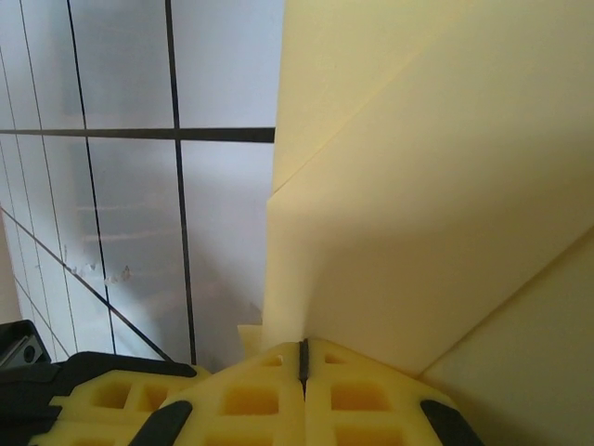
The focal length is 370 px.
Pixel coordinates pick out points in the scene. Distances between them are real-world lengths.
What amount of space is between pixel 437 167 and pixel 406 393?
1.57 inches

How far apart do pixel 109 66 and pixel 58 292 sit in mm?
242

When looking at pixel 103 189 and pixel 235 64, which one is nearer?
pixel 235 64

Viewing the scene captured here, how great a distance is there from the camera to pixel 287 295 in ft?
0.32

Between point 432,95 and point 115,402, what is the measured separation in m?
0.12

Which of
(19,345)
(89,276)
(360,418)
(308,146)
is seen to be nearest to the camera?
(360,418)

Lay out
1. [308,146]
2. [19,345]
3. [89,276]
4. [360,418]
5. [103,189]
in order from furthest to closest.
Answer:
[89,276], [103,189], [19,345], [308,146], [360,418]

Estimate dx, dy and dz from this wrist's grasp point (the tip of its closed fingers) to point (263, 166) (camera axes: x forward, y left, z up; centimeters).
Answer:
(0.5, 1.1, 5.0)

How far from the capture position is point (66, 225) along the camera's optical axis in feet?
0.84

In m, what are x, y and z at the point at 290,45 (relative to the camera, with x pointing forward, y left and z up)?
(0.081, 0.001, 0.041)

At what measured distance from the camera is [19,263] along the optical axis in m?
0.46

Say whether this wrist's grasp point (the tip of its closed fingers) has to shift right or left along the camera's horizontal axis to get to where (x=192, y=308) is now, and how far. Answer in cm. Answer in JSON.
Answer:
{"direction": "left", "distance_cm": 4.2}

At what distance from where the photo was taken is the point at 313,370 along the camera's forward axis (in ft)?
0.24

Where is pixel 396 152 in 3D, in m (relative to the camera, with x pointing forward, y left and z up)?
(0.067, -0.018, 0.014)

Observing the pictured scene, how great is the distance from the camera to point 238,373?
0.242 ft

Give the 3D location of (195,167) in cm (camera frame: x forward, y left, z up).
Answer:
(12.2, 3.4, 2.0)

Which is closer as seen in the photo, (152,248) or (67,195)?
(152,248)

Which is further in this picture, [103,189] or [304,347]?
[103,189]

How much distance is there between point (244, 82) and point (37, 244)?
0.35 m

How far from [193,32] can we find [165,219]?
2.71 inches

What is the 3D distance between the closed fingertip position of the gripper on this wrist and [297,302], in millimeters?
15

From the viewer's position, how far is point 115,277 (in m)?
0.20

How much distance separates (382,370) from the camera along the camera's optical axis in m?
0.07

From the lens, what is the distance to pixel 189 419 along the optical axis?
59 mm

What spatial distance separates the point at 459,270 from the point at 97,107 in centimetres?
17.9

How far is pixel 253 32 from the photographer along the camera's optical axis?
0.299 feet

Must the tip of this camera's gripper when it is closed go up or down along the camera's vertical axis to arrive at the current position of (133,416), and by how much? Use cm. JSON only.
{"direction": "down", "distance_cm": 1.9}
